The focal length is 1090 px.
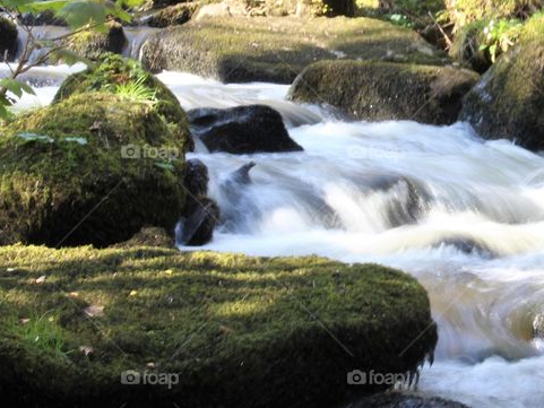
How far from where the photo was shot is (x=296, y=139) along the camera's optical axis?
395 inches

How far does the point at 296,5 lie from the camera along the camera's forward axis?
14.8 metres

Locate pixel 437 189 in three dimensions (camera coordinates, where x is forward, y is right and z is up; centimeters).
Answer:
(852, 130, 12)

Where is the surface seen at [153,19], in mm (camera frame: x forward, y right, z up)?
(15916, -1717, 2676)

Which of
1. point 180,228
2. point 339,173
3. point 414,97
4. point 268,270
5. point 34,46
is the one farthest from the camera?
point 414,97

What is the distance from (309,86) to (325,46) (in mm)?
1861

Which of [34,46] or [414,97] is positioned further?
[414,97]

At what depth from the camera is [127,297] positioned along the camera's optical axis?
5.00 m

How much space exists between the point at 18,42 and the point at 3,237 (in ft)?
24.6

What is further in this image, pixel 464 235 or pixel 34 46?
pixel 464 235

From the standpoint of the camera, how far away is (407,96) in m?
11.1

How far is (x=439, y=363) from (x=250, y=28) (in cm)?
896

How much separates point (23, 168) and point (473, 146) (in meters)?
5.16

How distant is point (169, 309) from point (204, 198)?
108 inches

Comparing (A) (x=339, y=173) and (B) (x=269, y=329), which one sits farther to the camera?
(A) (x=339, y=173)

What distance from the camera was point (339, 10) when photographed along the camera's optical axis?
14808mm

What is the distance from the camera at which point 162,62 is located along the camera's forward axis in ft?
43.1

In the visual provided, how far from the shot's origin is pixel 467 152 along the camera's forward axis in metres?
10.0

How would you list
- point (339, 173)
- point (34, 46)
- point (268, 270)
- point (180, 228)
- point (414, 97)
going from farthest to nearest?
point (414, 97) > point (339, 173) > point (180, 228) > point (268, 270) > point (34, 46)

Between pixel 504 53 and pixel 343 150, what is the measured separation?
88.5 inches

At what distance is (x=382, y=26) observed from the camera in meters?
13.7

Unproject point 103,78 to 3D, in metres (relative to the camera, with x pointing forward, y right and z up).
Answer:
(8.09, -1.23, 0.92)

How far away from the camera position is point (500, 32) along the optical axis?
12.1 meters
